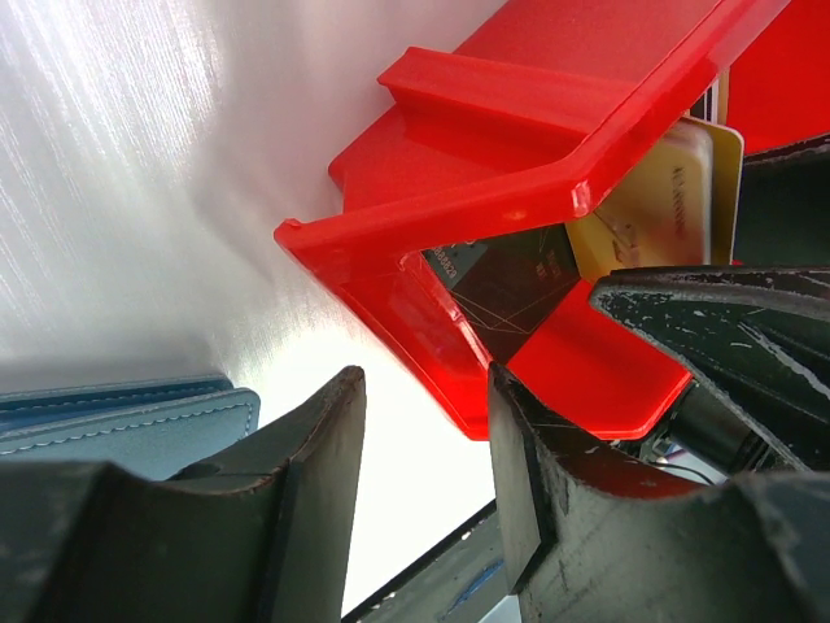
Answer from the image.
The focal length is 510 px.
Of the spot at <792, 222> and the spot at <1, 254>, the spot at <1, 254> is lower.
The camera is 126 millimetres above the table.
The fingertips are 36 millimetres off the table.
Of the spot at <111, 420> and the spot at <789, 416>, the spot at <789, 416> is higher.
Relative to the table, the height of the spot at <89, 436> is 16 millimetres.
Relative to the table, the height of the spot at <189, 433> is 15 millimetres.
